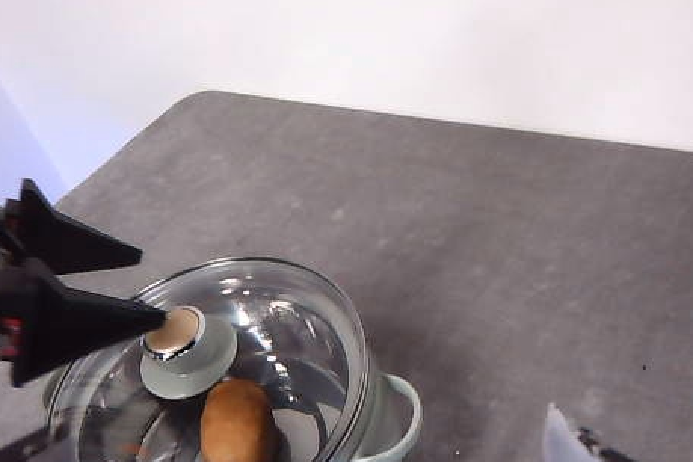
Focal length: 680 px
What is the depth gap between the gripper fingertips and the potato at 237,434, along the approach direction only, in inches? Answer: I'd say 11.9 inches.
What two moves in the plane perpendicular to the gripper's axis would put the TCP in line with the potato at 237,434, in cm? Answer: It's 5.5 centimetres to the left and 18.7 centimetres down.
